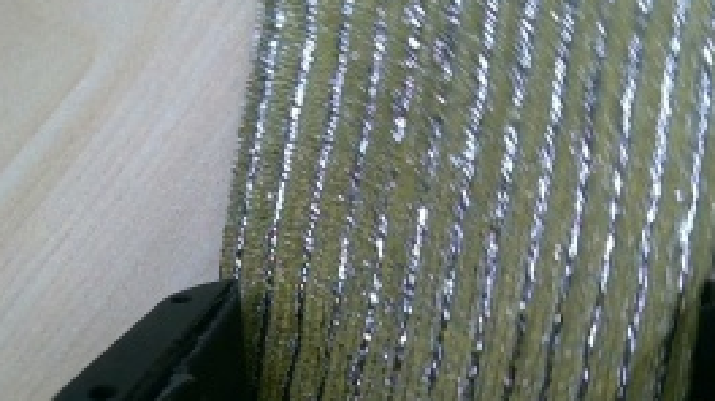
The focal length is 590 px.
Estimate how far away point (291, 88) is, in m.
0.101
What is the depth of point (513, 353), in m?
0.097
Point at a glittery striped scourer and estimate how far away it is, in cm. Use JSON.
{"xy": [488, 131], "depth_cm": 9.7}
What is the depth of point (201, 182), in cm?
12.0
